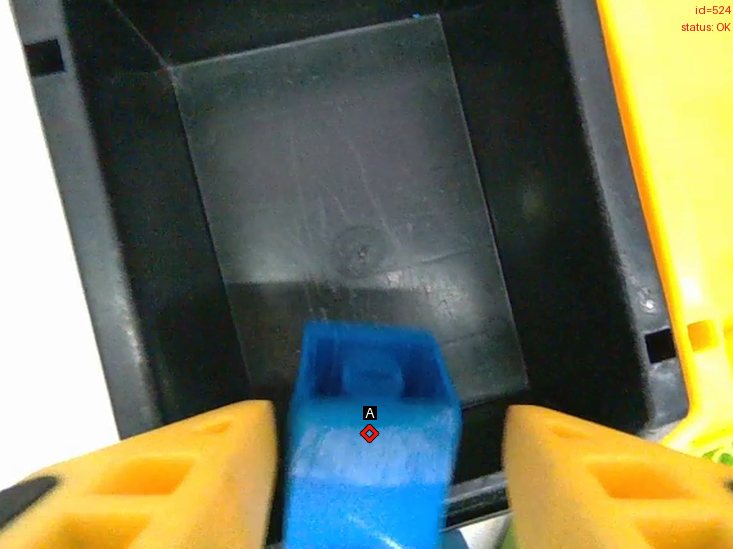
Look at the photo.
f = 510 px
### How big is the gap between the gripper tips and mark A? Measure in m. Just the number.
0.006

